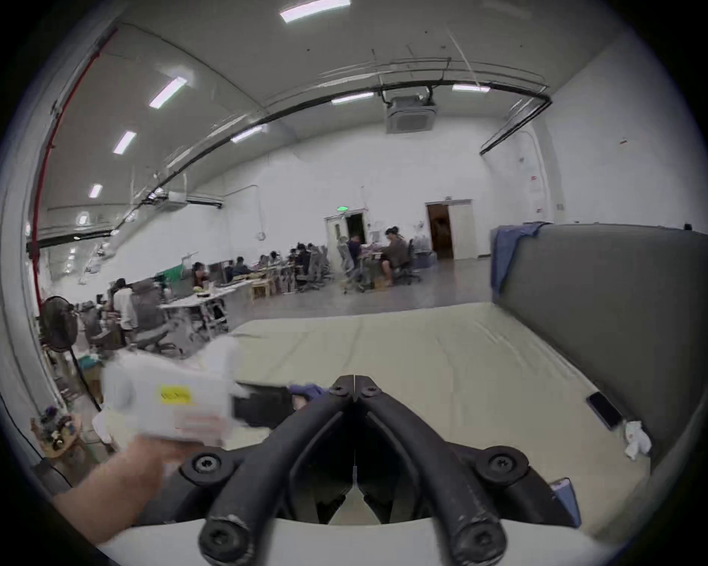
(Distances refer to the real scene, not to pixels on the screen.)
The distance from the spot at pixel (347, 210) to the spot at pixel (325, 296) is twelve feet.
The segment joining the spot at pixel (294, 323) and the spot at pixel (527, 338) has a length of five feet.
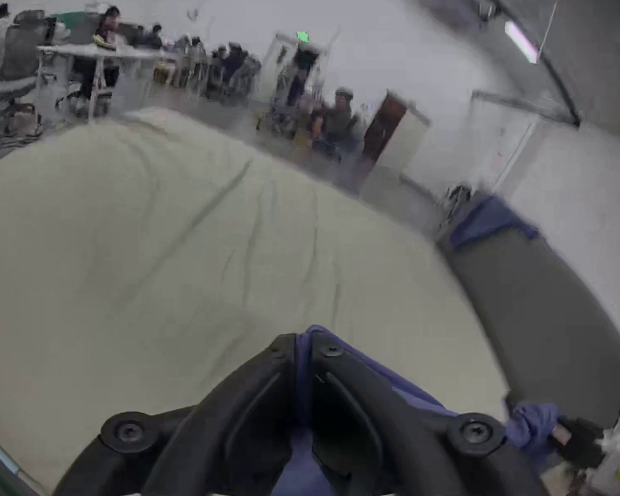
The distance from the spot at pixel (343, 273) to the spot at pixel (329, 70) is twenty-two feet.
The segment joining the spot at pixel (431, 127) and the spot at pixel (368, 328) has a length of twenty-five feet.
